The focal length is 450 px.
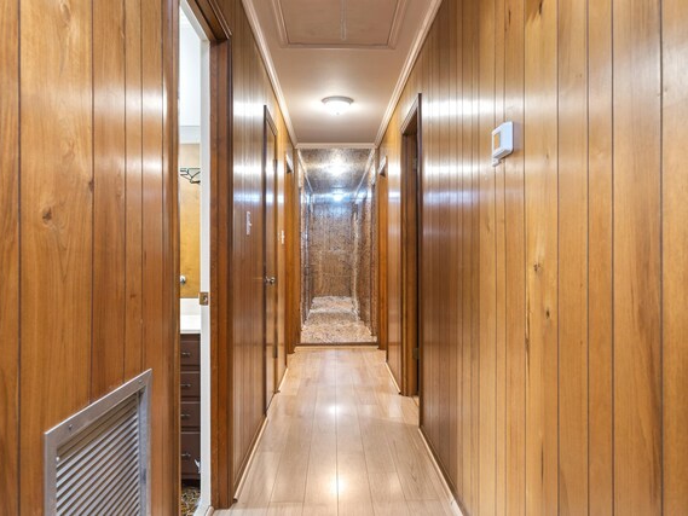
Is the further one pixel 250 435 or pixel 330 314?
pixel 330 314

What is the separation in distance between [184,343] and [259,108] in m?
1.54

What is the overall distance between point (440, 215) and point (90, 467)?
6.27 ft

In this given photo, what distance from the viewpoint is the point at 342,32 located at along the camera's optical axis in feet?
9.04

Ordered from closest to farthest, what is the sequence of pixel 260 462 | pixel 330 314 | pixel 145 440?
pixel 145 440
pixel 260 462
pixel 330 314

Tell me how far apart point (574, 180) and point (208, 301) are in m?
1.54

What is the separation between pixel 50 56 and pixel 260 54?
7.79ft

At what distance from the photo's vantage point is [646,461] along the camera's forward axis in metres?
0.80

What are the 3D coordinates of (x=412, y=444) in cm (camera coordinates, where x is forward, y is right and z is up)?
(274, 42, -113)

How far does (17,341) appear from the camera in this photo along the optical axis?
2.20ft

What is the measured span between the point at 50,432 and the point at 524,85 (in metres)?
1.40

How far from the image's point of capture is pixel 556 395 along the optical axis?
1.14 metres

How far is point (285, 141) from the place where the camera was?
4.50 metres

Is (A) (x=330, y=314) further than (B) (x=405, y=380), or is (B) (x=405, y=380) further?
(A) (x=330, y=314)

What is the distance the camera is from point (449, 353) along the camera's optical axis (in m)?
2.21

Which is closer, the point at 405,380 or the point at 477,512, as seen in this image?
the point at 477,512

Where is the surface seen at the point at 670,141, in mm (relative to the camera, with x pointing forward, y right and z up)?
(739, 538, 191)

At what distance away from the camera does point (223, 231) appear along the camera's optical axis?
200cm

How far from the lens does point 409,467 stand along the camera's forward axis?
2.45 meters

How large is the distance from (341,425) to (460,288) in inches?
59.3

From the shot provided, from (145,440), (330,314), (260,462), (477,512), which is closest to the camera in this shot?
(145,440)

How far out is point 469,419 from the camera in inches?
73.5

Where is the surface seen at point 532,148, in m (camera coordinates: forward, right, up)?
(1.27, 0.53, 0.31)
